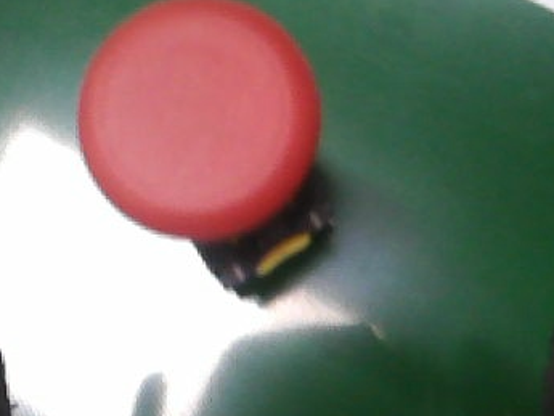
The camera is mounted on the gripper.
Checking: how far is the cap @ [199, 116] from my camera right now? 0.116 m
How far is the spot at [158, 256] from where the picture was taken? 0.193 m
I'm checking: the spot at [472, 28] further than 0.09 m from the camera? yes
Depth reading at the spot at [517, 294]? 0.187 m
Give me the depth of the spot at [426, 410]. 0.184 m
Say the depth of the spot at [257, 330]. 0.189 m
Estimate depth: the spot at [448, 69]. 0.197 m
